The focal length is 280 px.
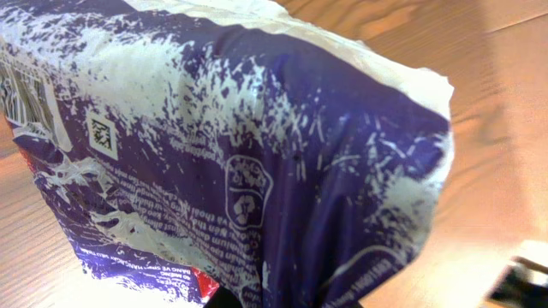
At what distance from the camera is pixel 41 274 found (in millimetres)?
193

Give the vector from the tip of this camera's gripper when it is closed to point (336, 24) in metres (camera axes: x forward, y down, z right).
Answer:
(0.213, -0.178, 0.073)

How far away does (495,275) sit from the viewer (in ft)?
1.510

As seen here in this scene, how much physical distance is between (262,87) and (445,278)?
1.508 feet

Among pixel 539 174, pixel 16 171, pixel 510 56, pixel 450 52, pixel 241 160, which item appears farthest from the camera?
pixel 539 174

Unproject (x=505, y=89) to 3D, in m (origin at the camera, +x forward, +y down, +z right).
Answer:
(0.462, -0.106, 0.394)

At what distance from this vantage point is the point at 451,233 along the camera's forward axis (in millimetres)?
405

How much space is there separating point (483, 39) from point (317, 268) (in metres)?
0.533

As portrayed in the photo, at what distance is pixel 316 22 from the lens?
0.295 m

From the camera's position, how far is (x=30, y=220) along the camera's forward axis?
0.190 metres

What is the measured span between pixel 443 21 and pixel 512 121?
0.763 feet

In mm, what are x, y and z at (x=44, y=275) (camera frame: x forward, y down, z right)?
(194, 86, -160)

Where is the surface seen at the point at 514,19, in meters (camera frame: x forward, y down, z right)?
(0.459, -0.222, 0.404)

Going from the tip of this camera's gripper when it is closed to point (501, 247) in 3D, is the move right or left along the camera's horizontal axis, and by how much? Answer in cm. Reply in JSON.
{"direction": "right", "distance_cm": 39.1}

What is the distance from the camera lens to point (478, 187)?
435mm

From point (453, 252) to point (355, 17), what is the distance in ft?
1.183

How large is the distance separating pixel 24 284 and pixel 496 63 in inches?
25.37

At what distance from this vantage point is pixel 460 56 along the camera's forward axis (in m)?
0.410

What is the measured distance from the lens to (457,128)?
1.341 ft

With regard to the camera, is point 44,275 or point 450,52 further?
point 450,52

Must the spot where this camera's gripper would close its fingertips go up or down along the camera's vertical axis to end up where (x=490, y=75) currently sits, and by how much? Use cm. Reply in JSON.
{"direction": "up", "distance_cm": 16.0}

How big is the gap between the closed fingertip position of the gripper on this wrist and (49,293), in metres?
0.197

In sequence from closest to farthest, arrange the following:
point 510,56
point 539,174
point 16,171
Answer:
point 16,171 < point 510,56 < point 539,174

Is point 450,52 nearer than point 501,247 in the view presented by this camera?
Yes

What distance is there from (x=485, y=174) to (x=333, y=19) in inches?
14.09

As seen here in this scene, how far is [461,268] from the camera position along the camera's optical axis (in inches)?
16.43
